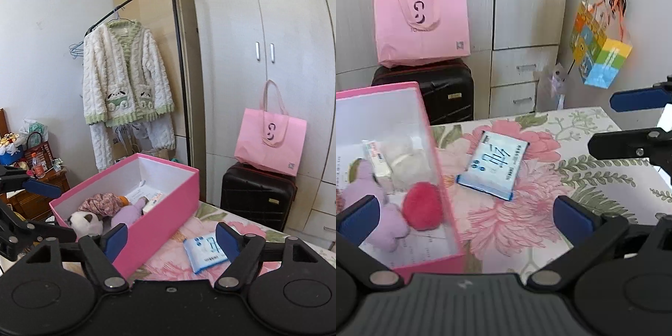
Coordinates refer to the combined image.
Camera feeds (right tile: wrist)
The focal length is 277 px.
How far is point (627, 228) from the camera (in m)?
0.080
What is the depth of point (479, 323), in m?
0.046
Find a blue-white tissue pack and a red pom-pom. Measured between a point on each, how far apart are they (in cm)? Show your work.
Blue-white tissue pack: at (492, 164), depth: about 41.0 cm
Red pom-pom: at (422, 206), depth: about 31.3 cm
Offset across the image: about 9.8 cm
Depth offset = 41.0 - 31.3 = 9.7 cm
Total distance = sqrt(offset across the image^2 + depth offset^2) = sqrt(9.8^2 + 9.7^2) = 13.8 cm
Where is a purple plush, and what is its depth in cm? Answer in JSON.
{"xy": [372, 187], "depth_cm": 33.7}
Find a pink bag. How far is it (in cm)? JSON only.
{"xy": [422, 24], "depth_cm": 86.6}
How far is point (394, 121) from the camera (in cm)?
44.6
